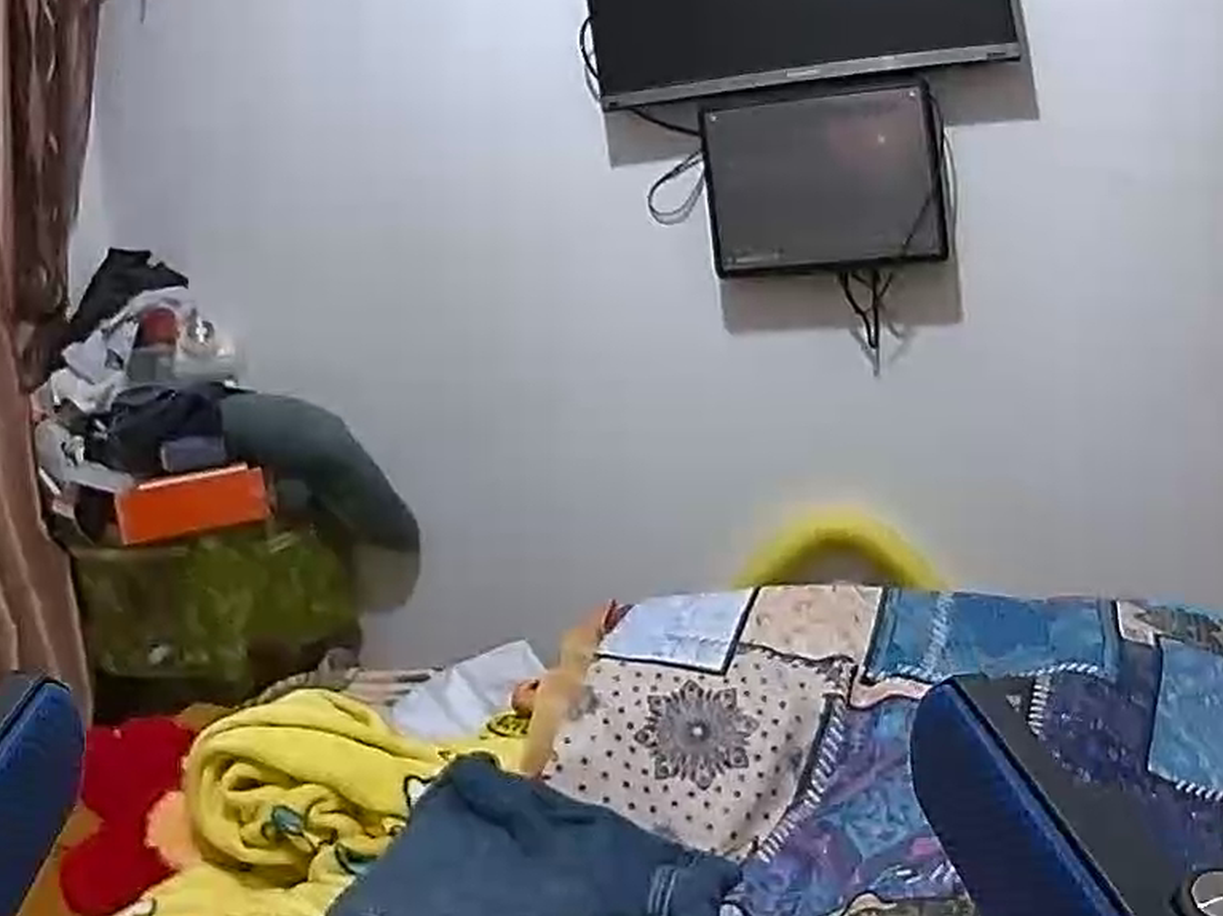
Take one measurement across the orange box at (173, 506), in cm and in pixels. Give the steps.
Physical size ≈ 27.3 cm
Opposite edges: (117, 518), (266, 488)
Size in the image = √((266 − 117)² + (518 − 488)²) = 152 px
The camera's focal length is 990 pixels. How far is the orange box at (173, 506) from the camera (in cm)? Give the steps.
Depth = focal length × physical size ÷ size in the image = 990 × 27.3 ÷ 152 = 177.8 cm
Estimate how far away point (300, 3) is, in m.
1.99
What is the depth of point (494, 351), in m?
1.90
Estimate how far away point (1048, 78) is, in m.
1.36
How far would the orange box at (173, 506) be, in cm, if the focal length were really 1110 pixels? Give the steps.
Depth = focal length × physical size ÷ size in the image = 1110 × 27.3 ÷ 152 = 199.4 cm
